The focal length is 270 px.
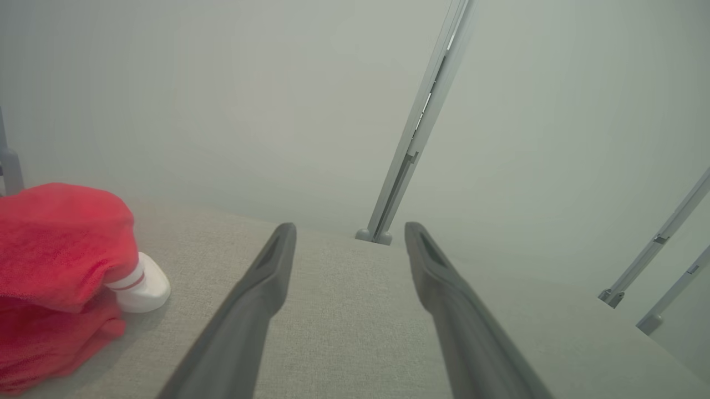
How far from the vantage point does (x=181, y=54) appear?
1.895ft

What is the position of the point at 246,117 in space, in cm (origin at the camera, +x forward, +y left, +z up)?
(64.9, 25.9, 22.6)

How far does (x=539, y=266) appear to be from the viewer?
0.93 m

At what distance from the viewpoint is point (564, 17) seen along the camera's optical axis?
607 millimetres

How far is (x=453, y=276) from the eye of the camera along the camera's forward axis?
0.251 ft

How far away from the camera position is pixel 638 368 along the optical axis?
1.243 feet

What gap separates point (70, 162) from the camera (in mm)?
652

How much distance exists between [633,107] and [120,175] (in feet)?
4.54

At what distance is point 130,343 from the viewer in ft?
0.69

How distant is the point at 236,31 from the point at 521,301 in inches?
30.19

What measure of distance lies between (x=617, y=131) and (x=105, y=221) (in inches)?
43.33

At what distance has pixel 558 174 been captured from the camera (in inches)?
30.79

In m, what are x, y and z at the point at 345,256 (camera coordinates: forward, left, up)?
(0.421, 0.013, -0.069)

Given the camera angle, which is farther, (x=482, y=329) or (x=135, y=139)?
(x=135, y=139)

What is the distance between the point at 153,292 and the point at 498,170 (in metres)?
0.81

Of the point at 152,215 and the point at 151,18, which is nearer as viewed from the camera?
the point at 152,215

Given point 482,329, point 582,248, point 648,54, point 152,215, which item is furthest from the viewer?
point 582,248

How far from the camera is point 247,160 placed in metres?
0.69

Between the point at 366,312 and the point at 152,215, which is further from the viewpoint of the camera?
the point at 152,215

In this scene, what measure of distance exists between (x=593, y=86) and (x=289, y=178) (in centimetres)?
83.2

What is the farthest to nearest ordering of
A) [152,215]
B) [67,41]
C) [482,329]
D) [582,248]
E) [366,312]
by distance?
[582,248]
[67,41]
[152,215]
[366,312]
[482,329]

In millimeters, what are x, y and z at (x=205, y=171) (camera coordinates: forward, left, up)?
(695, 383, 104)

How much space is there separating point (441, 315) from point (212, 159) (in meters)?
0.74
